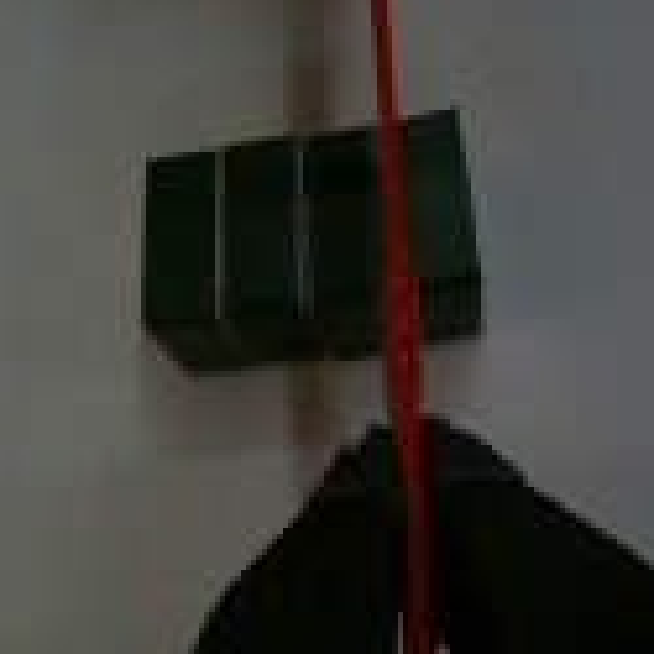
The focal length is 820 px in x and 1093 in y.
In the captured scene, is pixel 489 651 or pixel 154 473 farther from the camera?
pixel 154 473

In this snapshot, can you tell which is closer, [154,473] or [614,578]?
[614,578]

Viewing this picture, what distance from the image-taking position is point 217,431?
24.6 centimetres

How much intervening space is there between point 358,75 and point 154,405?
10.2 centimetres

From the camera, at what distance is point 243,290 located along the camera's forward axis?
0.718ft

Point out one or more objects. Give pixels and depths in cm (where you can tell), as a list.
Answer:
- blade [384,112]
- roll [316,243]: 22.0 cm

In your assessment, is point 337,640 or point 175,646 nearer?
point 337,640

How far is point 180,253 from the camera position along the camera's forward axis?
0.740 ft

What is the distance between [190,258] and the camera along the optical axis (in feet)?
0.736

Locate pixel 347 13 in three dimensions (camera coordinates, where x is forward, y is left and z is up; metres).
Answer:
(0.273, -0.007, 0.077)

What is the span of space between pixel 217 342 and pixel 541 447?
3.68 inches

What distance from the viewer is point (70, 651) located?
239mm

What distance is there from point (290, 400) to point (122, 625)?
6.8 centimetres

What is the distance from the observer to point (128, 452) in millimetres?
250

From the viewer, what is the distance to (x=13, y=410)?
261mm

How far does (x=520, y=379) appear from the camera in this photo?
0.232m

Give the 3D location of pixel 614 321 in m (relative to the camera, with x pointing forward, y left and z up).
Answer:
(0.231, -0.083, 0.001)

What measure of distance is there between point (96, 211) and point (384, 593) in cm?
20.8
